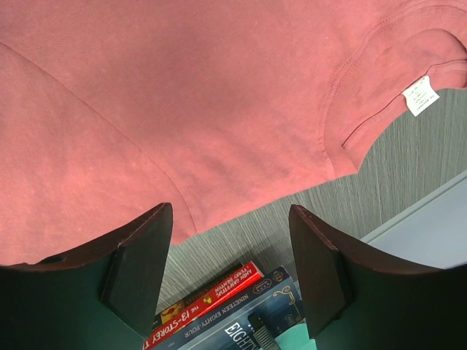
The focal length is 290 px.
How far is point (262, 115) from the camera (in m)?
0.22
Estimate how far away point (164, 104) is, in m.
0.19
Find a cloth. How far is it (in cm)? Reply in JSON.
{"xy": [216, 109], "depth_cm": 20.1}
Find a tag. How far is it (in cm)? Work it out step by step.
Pixel: (420, 96)
Opposite edges: (407, 105), (431, 87)
Size in the image = sqrt((431 - 407)**2 + (105 - 87)**2) = 30 px
Actual size ~ 2.6 cm
Depth = focal length * actual size / size in the image = 290 * 2.6 / 30 = 25.1 cm
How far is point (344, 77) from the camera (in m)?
0.23
